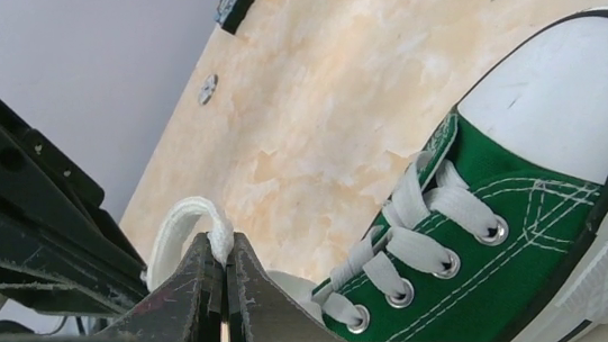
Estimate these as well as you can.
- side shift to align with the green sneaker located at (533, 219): right 9.1 cm
